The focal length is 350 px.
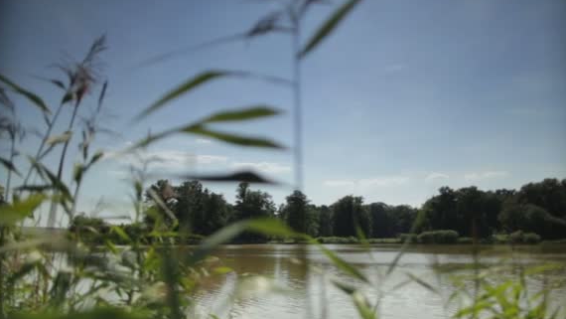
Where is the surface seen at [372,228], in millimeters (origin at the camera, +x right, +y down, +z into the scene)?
(20553, 15662, 79485)

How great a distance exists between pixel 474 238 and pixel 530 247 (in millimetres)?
37302

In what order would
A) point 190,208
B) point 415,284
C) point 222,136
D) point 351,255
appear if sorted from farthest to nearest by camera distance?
1. point 351,255
2. point 415,284
3. point 190,208
4. point 222,136

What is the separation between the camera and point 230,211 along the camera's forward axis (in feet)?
200

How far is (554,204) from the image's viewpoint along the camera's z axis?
4981 cm

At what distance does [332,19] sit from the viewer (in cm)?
69

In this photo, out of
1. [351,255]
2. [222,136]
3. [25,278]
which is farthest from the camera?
[351,255]

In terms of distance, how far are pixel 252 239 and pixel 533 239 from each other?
3838cm

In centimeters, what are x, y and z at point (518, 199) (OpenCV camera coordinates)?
(3690, 621, 5392)

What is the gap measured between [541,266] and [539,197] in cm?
6151

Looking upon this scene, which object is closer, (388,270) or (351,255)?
(388,270)

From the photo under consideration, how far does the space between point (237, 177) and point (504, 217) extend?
53973 mm

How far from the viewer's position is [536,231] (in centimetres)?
3903

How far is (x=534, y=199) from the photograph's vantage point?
167ft

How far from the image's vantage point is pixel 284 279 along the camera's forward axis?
12.4m

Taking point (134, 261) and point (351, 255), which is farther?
point (351, 255)

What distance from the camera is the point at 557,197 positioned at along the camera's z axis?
163 feet

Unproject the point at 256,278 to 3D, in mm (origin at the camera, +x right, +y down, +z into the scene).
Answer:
(-52, 236, 694)

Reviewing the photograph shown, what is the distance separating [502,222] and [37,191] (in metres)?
54.1

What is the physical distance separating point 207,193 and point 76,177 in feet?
3.22

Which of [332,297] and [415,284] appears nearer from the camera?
[332,297]

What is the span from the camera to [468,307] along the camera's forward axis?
4.37ft

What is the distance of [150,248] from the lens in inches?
71.3
